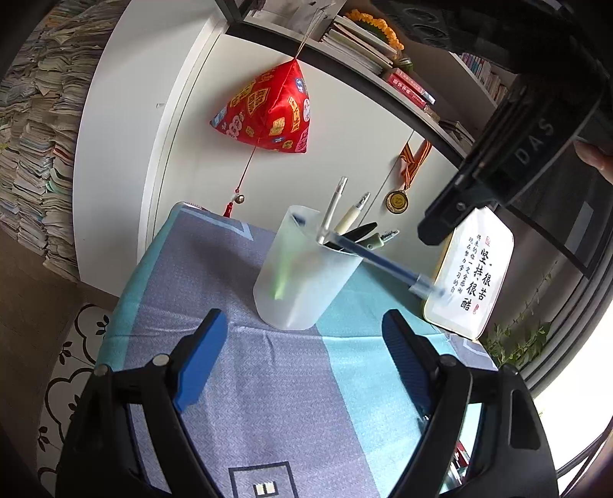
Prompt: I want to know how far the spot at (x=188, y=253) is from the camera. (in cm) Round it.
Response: 22 cm.

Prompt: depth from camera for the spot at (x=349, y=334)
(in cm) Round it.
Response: Estimated at 24 cm.

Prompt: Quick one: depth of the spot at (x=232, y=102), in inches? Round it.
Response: The camera is 14 in from the spot at (x=232, y=102).

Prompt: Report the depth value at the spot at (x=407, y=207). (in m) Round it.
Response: I'd estimate 0.63 m.

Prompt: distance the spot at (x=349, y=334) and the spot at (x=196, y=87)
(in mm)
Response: ~530 mm

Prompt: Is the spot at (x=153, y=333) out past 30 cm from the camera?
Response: no

